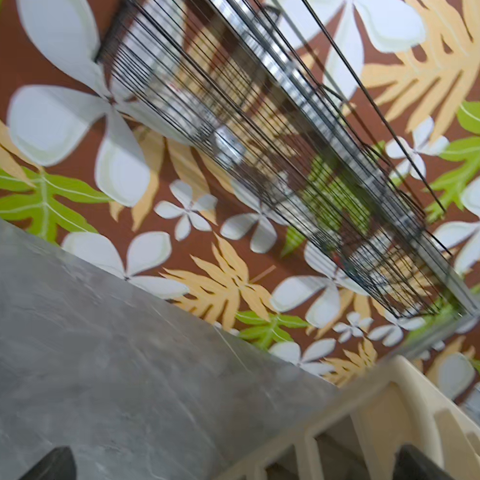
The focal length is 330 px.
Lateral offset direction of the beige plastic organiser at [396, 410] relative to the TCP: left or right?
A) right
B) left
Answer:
A
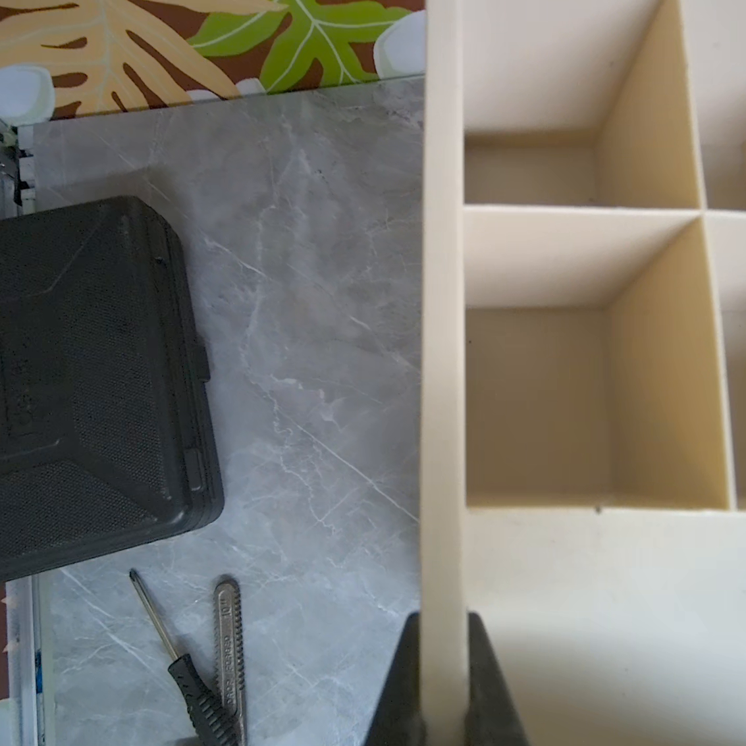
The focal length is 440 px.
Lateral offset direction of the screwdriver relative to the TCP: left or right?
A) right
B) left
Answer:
B
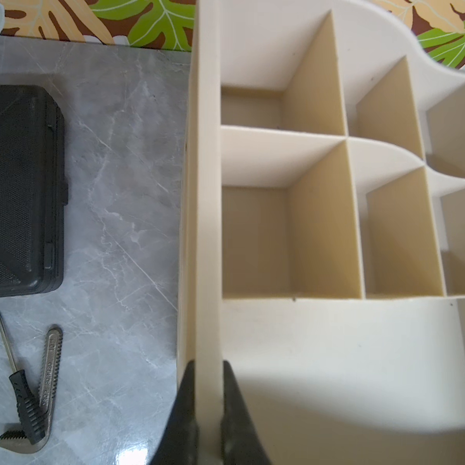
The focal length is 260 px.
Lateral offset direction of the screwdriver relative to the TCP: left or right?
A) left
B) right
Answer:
A
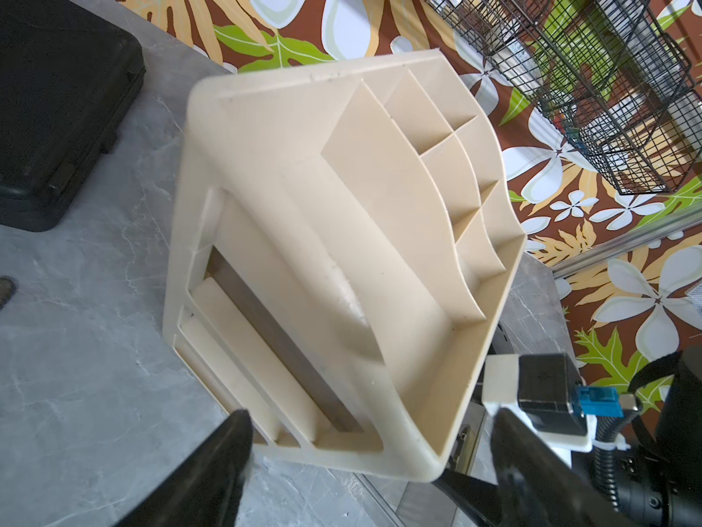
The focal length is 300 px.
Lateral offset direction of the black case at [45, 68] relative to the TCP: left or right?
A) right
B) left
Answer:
B
